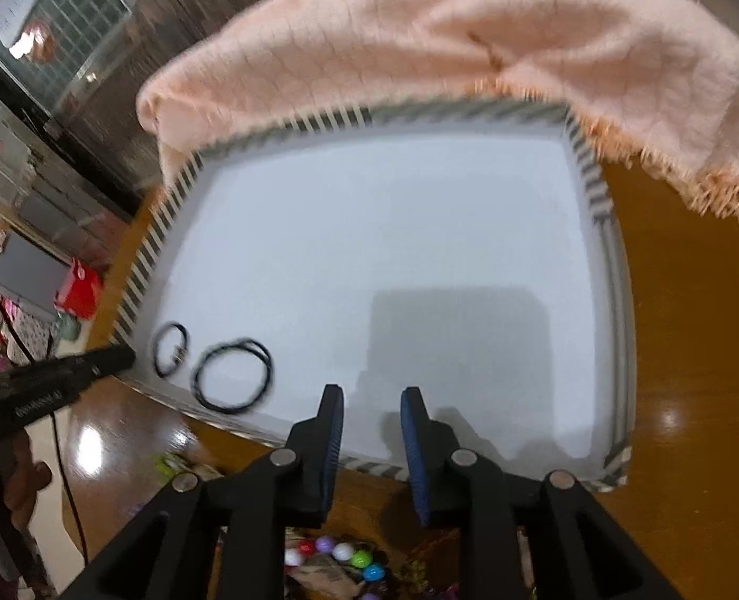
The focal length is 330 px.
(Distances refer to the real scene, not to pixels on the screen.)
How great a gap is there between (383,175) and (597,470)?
0.223 m

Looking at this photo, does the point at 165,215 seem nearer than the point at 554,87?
No

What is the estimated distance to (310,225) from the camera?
0.719ft

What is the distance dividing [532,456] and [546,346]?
0.178 ft

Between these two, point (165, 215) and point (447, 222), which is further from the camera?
point (165, 215)

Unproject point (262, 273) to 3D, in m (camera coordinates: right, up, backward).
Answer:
(-0.074, 0.018, -0.216)

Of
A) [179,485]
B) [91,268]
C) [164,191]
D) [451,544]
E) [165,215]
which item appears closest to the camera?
[179,485]

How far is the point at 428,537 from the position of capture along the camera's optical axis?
0.122 m

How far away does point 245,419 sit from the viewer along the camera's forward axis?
6.93 inches

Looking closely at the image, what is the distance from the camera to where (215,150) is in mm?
266

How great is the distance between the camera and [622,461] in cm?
8.3

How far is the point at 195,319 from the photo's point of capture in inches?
8.69

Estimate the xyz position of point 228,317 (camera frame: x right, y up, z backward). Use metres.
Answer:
(-0.098, -0.011, -0.210)

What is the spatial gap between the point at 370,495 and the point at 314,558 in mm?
44

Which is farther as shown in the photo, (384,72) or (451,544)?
(384,72)

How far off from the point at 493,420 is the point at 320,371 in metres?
0.095

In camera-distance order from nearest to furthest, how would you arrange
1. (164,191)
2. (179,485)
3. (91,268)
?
1. (179,485)
2. (164,191)
3. (91,268)

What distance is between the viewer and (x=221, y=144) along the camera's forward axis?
0.259 metres

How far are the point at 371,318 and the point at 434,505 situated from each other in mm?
120

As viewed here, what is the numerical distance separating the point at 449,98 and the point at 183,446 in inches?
12.01

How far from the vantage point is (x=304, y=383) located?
0.174 m

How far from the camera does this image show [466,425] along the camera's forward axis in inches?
5.53

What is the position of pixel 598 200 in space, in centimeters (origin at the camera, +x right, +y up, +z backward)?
(12.0, 5.4, -13.4)
